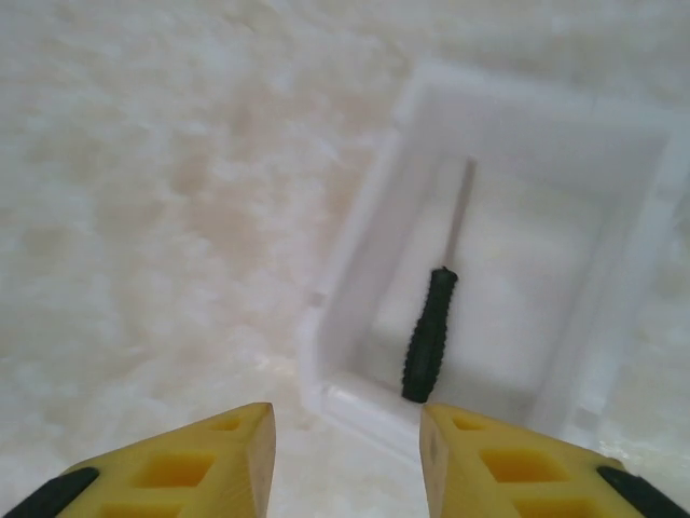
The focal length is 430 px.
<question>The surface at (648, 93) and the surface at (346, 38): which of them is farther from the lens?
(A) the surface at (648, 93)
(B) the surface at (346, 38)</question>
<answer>B</answer>
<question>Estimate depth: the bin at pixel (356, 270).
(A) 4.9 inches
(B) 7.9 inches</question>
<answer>B</answer>
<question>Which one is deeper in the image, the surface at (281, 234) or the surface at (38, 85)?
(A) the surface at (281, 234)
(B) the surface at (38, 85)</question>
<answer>B</answer>
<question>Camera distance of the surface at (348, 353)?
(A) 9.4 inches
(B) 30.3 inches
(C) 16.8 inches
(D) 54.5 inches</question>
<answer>A</answer>
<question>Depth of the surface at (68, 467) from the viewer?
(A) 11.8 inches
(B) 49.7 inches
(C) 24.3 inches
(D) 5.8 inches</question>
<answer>A</answer>
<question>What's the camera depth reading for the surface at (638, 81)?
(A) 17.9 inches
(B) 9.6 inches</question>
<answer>B</answer>
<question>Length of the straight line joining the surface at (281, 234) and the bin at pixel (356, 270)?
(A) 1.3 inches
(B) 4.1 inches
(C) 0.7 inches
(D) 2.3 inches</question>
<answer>B</answer>
